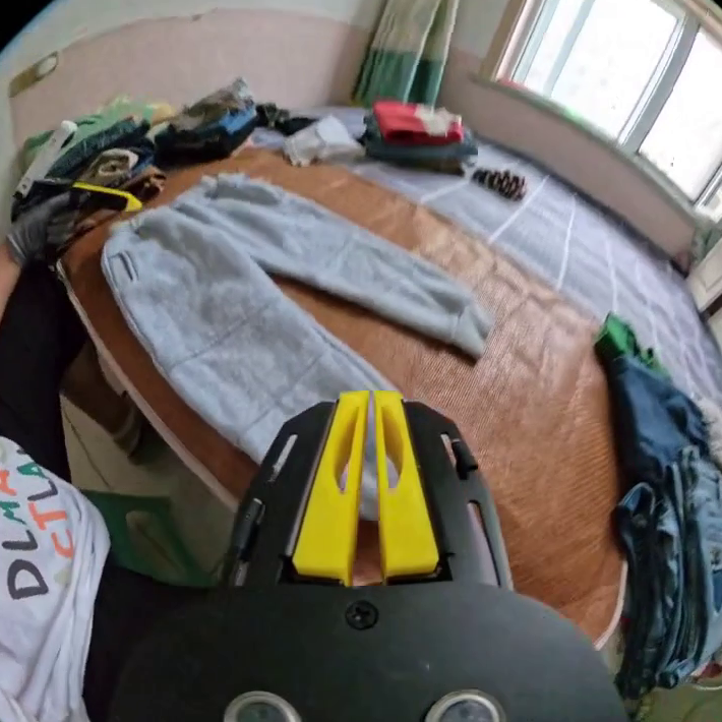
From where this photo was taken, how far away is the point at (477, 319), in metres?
The camera is 0.429 metres from the point at (477, 319).

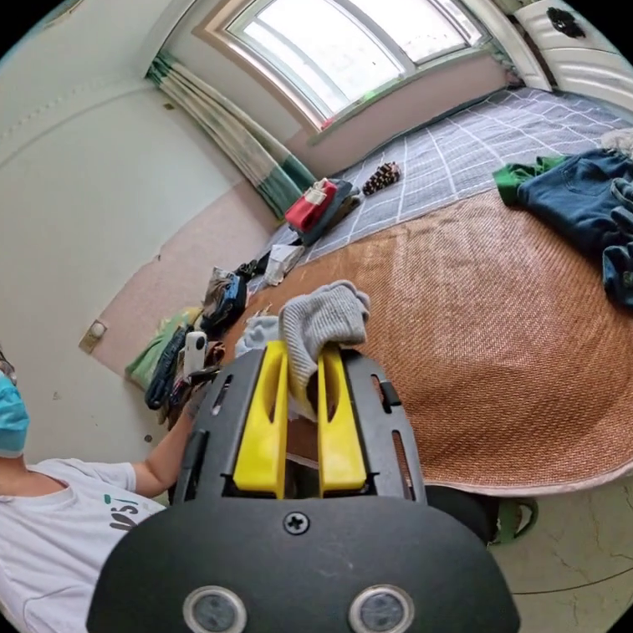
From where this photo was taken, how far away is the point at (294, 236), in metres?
The camera is 1.438 metres from the point at (294, 236).

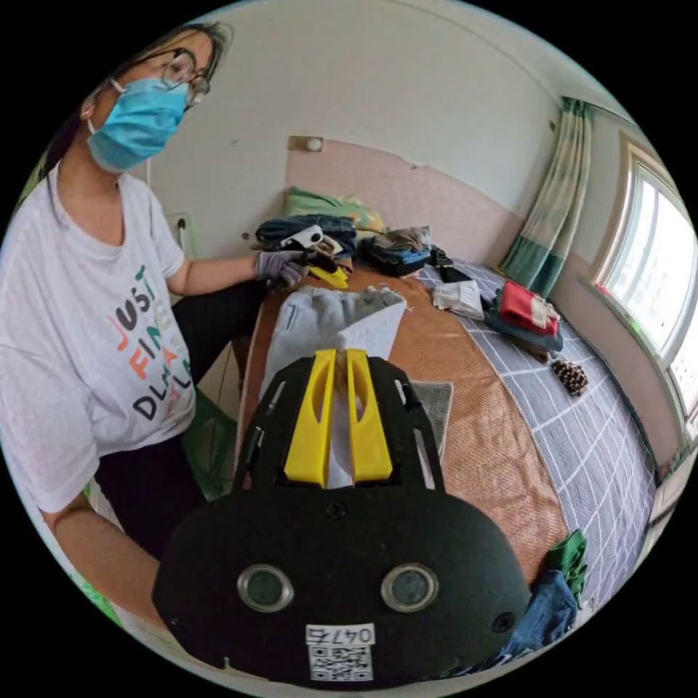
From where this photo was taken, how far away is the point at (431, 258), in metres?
The camera is 1.062 metres from the point at (431, 258).

